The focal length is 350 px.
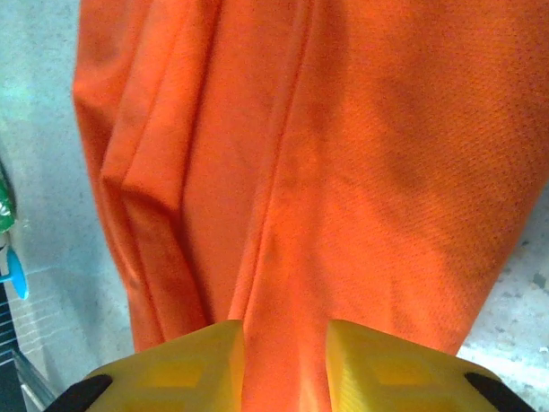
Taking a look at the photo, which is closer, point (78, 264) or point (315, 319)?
point (315, 319)

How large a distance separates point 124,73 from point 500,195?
0.191 m

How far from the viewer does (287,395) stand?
16.6cm

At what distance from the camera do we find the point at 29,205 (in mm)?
405

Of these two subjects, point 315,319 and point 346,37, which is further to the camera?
point 315,319

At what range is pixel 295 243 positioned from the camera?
0.486 feet

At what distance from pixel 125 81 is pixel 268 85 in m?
0.098

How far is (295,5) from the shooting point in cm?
12.9

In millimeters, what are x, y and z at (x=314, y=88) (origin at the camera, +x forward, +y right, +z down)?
(128, 15, -43)

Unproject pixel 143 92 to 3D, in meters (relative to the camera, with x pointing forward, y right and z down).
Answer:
(0.181, -0.067, -0.058)

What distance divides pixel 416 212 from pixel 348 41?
0.062 meters

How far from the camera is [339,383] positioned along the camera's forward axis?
0.075 metres

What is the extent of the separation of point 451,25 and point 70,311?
42.7cm

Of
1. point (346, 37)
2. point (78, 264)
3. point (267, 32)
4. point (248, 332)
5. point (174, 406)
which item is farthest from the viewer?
point (78, 264)

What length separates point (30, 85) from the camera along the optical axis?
328 mm

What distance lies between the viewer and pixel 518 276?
0.100 metres

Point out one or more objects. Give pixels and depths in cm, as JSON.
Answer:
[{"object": "orange t-shirt", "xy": [350, 150], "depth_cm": 12.5}]

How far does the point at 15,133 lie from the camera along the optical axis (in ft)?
1.260
